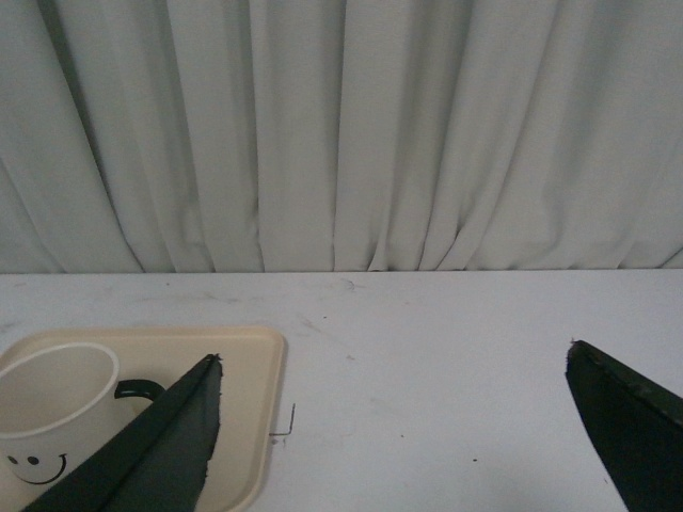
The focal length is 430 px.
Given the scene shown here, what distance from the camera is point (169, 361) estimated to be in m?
0.474

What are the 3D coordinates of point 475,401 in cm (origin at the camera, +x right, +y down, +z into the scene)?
(13.5, 14.2, 42.7)

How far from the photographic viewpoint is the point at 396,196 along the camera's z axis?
1.782 feet

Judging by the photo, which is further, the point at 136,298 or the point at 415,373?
the point at 136,298

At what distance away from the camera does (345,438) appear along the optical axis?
0.388 m

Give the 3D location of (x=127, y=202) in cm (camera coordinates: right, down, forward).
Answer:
(-28.0, -7.7, 55.1)

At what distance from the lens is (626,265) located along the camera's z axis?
0.639 m

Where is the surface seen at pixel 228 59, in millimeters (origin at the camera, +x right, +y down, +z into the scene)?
(-120, -215, 449)

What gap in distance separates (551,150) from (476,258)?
0.178m

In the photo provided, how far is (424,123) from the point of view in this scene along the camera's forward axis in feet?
1.654

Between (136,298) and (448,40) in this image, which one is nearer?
(448,40)

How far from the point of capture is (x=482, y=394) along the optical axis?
43.6 centimetres

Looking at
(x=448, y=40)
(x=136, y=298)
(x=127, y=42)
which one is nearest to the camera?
(x=127, y=42)

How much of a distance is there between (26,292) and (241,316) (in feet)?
1.045

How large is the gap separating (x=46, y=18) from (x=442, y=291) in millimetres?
564

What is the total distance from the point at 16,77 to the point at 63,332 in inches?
11.39

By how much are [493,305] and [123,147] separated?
50.9cm

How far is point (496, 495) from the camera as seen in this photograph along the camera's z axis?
34.4 cm

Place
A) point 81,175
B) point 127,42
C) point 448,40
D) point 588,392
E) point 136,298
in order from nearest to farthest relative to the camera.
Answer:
point 588,392 → point 127,42 → point 448,40 → point 81,175 → point 136,298

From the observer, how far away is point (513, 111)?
474 mm

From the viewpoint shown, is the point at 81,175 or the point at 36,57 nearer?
the point at 36,57

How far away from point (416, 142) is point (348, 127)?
0.089m

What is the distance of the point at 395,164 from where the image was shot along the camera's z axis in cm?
50.7
